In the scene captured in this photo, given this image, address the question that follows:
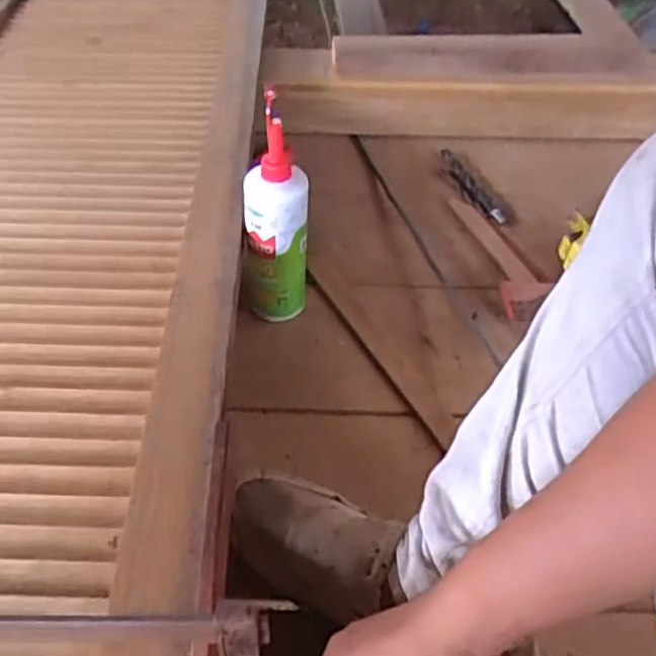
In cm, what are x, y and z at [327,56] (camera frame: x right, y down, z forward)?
(-0.2, -42.6, 109.7)

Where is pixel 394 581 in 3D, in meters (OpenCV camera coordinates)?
(0.048, 0.187, 0.536)

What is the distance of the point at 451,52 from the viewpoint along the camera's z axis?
1.080m

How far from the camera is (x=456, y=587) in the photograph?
0.412 meters

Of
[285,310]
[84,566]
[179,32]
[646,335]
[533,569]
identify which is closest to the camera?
[533,569]

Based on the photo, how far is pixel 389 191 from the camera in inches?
40.35

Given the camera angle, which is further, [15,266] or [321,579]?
[15,266]

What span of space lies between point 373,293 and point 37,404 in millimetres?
432

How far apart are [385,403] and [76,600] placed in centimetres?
38.3

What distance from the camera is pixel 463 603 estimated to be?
0.406 meters

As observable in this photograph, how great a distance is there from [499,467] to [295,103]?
0.721 meters

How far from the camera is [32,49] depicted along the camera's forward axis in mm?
1063

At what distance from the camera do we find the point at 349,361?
802 mm

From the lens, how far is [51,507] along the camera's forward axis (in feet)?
1.713

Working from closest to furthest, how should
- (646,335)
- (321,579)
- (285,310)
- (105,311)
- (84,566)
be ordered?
1. (646,335)
2. (84,566)
3. (321,579)
4. (105,311)
5. (285,310)

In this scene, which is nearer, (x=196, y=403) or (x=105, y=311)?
(x=196, y=403)

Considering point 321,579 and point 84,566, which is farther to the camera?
point 321,579

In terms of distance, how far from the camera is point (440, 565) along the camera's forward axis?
1.653 feet

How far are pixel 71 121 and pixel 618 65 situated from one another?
82.6 cm

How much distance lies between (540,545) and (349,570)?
195 millimetres

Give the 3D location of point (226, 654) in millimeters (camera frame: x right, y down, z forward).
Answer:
(-56, 177, 389)

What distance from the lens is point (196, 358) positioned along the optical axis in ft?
2.073

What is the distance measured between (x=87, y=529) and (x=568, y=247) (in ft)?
2.159
